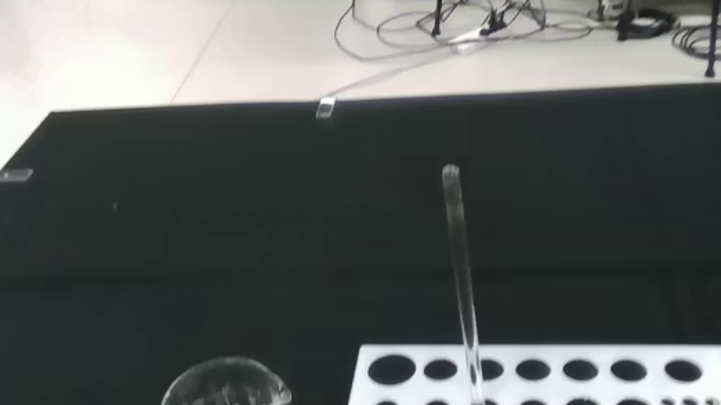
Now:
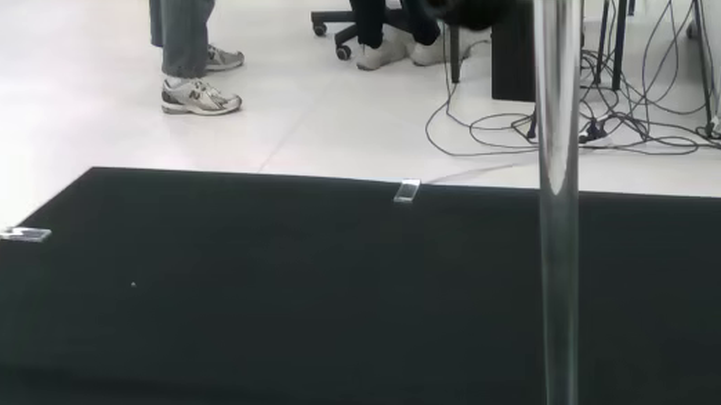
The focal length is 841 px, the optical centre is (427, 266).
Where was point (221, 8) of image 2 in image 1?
out of view
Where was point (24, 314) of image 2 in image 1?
[32, 239]
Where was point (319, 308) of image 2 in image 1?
[269, 209]
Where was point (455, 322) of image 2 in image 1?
[375, 208]
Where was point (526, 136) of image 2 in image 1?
[432, 33]
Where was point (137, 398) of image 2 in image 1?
[141, 290]
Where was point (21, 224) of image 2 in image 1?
[5, 168]
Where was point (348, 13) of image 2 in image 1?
out of view
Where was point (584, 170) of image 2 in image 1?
[488, 64]
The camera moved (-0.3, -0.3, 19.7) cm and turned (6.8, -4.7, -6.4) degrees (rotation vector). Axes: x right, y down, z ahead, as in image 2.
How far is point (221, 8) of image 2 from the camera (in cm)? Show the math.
Same point in image 1: out of view, so can't triangulate
Estimated depth ≈ 442.3 cm
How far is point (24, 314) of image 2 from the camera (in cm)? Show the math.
Same point in image 1: (32, 239)
Lens distortion: small
Corrected for the turn = (32, 239) rotated by (-6.8, 4.7, 6.4) degrees = (113, 299)
Parallax in x = 113 - 24 = 89 px
Pixels from centre = 113 - 427 = -314 px
Depth = (focal length · move right - pixels from centre · move ahead) / parallax = (841 · (-0.3) - (-314) · 19.7) / 89 = (-252.3 - (-6185.8)) / 89 = 5933.5 / 89 = 66.7 cm
